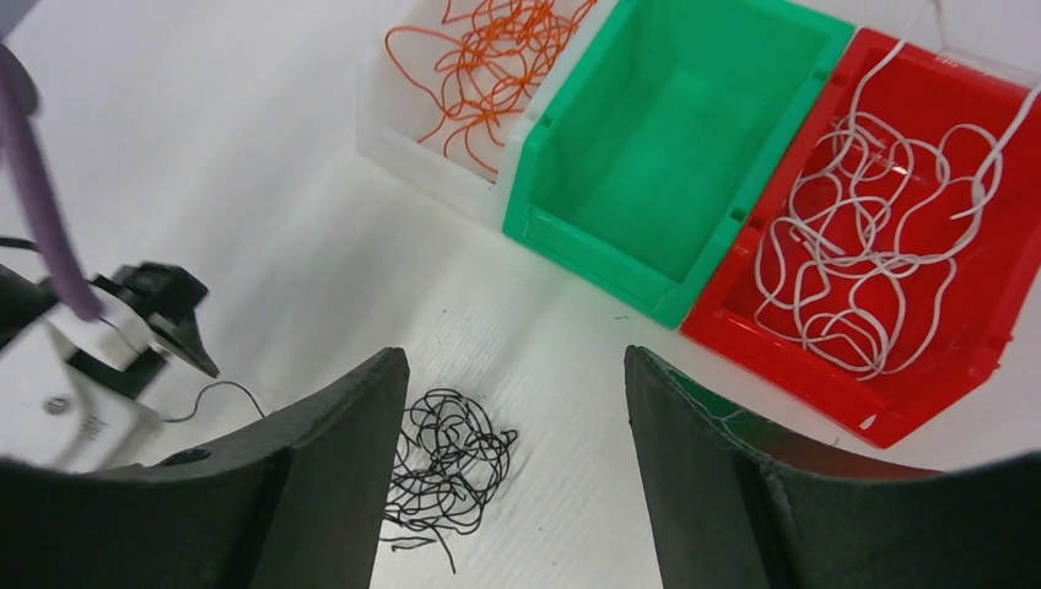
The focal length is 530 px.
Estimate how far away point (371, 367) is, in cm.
12.4
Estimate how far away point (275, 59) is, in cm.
42.8
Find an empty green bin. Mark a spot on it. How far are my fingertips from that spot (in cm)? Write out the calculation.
Where the fingertips would meet: at (512, 356), depth ~ 15.0 cm
Empty green bin: at (662, 147), depth ~ 35.8 cm
Forward = object depth - fingertip depth = 35.8 - 15.0 = 20.8 cm
Right of the fingertips ~ 9.9 cm
Down from the fingertips ~ -11.7 cm
Total distance = sqrt(forward**2 + right**2 + down**2) = sqrt(20.8**2 + 9.9**2 + (-11.7)**2) = 25.8 cm
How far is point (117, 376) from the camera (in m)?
0.17
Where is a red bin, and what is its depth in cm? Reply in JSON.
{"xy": [983, 331], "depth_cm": 23.5}
